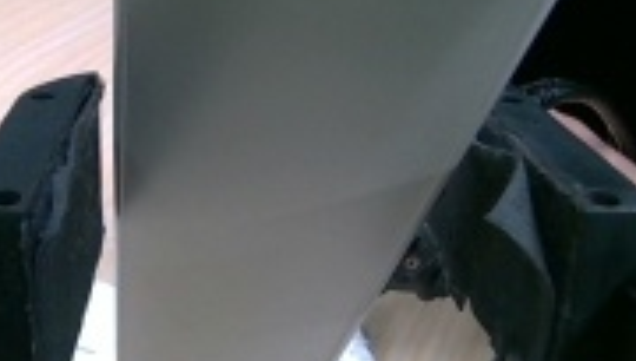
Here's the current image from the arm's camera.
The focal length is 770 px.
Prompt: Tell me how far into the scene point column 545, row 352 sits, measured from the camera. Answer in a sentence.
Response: From the viewpoint of this photo, point column 545, row 352 is 0.086 m away.

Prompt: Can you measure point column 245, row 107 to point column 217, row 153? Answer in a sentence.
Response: A string stretched from point column 245, row 107 to point column 217, row 153 would measure 0.009 m.

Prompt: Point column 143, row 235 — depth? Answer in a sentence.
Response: Along the camera's viewing axis, point column 143, row 235 is 0.107 m out.

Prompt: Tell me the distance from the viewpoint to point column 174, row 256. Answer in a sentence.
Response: The depth of point column 174, row 256 is 0.112 m.

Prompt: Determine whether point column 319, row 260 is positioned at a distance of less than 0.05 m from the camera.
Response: No.

